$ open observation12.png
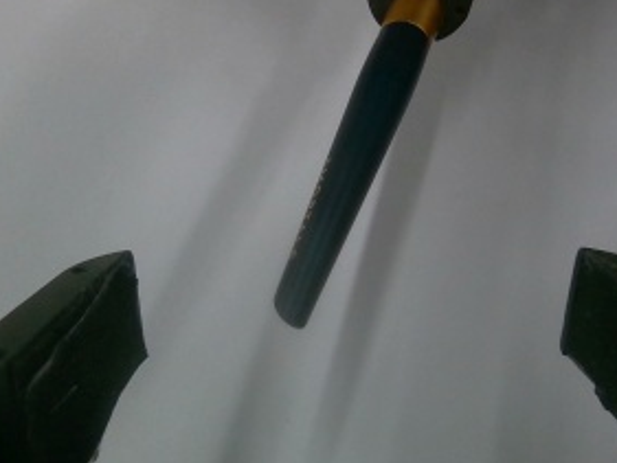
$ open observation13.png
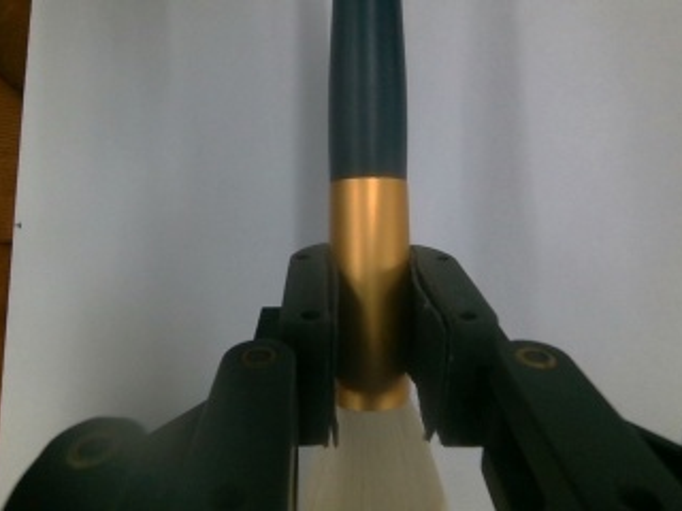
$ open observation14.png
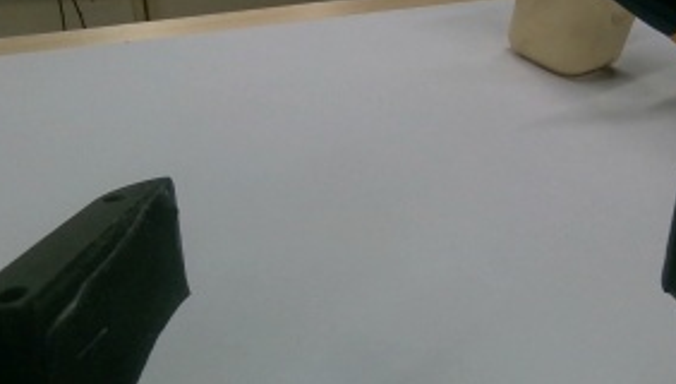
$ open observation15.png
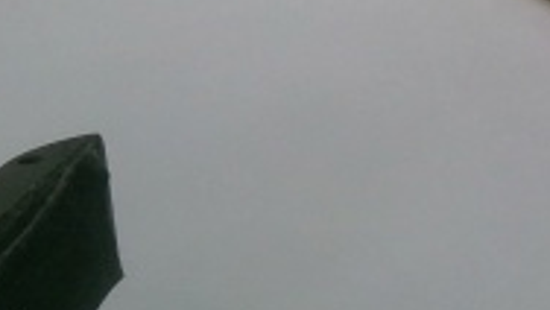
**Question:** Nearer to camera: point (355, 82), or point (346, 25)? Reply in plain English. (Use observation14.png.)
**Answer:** It's point (355, 82).

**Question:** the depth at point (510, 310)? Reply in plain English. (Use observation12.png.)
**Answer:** The camera is 19 centimeters from point (510, 310).

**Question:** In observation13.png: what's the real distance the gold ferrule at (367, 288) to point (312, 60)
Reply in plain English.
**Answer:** It comes to 12 centimeters.

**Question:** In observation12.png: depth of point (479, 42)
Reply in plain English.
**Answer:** Approximately 24 centimeters.

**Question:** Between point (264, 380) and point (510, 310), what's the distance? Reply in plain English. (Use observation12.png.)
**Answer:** approx 10 centimeters

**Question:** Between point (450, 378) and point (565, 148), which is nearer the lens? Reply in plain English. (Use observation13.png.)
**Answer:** I'd say point (450, 378).

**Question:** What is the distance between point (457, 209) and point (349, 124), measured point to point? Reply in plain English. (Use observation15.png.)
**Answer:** 7 centimeters

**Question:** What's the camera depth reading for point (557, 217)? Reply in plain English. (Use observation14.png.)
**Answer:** Approximately 27 centimeters.

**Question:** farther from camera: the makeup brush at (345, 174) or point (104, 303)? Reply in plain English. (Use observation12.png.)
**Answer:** the makeup brush at (345, 174)

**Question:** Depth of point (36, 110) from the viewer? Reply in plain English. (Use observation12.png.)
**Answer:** Roughly 21 centimeters.

